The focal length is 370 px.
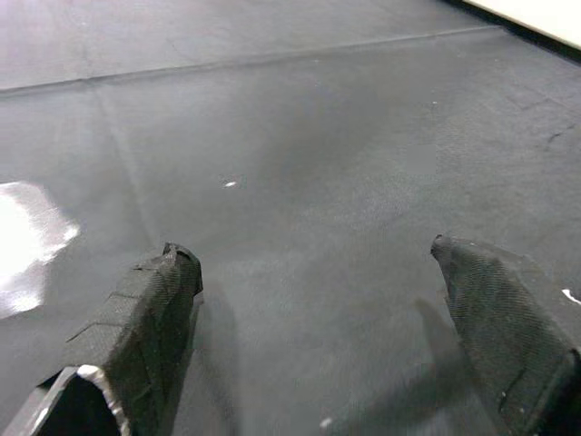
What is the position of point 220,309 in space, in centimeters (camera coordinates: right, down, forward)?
(-2.3, 2.8, 11.6)

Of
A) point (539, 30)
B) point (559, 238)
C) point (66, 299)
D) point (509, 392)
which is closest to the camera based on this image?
point (509, 392)

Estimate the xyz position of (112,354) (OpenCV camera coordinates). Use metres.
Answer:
(-0.030, 0.022, 0.060)

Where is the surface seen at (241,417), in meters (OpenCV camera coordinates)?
(-0.014, 0.051, 0.096)

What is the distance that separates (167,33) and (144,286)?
0.244 metres

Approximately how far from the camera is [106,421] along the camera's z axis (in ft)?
0.204

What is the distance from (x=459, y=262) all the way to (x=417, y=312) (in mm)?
28

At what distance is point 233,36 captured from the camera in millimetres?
265

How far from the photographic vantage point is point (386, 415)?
99mm

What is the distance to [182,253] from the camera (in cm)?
9.5

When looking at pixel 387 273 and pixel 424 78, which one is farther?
pixel 424 78

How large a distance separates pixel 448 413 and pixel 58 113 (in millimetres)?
207

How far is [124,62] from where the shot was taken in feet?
0.730

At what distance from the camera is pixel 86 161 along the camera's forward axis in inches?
6.23

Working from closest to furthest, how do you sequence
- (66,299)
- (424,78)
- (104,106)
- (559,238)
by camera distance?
(66,299) < (559,238) < (104,106) < (424,78)

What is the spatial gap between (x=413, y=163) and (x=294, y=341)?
109 mm

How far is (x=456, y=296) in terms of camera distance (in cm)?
10.9

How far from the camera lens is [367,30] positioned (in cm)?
29.6

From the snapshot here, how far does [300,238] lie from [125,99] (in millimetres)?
128

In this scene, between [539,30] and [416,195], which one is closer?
[416,195]

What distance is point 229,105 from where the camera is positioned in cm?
19.8

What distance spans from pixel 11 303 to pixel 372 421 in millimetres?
111

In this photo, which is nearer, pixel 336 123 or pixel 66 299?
pixel 66 299
